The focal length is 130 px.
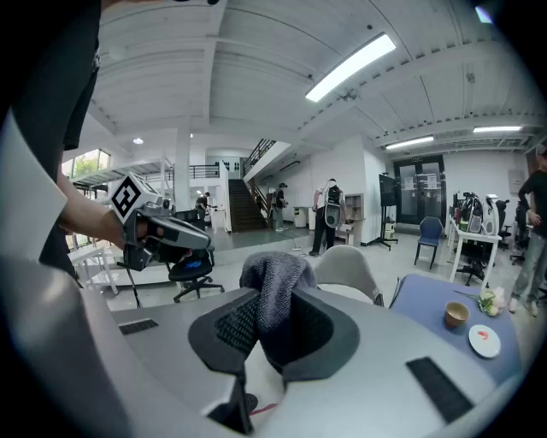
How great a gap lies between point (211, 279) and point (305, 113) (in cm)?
344.9

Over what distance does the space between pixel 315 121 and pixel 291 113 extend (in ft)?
1.744

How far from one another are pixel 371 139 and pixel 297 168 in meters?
2.787

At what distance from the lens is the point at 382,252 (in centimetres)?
235.5

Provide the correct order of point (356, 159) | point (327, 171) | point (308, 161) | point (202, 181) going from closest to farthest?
point (356, 159), point (327, 171), point (308, 161), point (202, 181)

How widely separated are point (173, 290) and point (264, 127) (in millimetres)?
3455

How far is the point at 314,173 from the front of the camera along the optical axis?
417.0 cm

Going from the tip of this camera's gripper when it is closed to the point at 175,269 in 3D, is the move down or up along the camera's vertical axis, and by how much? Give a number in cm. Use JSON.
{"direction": "down", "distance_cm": 53.2}

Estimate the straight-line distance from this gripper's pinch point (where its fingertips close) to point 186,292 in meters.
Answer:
1.893

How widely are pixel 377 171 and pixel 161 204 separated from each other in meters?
4.311

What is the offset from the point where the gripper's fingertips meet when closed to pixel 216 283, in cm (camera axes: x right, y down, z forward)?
(-92.6, 90.8, 165.9)

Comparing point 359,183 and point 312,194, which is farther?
point 312,194

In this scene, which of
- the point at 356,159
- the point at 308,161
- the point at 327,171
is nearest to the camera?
the point at 356,159

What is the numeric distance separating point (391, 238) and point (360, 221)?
1.430 m

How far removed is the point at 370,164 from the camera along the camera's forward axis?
9.123 feet

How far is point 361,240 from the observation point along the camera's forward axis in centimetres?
294.2

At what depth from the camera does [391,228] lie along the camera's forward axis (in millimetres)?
3064

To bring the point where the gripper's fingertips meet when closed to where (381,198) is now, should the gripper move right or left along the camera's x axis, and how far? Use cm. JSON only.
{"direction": "right", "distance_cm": 240.3}

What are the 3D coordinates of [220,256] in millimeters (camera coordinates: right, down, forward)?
(-1141, 703, 2402)

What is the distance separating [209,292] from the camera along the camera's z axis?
4.963ft

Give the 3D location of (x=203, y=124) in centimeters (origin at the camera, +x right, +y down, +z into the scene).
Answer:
(-137.4, -179.9, 189.2)

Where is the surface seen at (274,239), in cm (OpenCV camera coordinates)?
(-6.8, 47.0, 315.3)

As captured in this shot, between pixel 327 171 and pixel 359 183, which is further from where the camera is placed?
pixel 327 171

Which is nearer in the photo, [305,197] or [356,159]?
[356,159]

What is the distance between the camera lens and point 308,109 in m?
1.973

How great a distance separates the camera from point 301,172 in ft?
15.538

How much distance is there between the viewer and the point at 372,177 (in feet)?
9.299
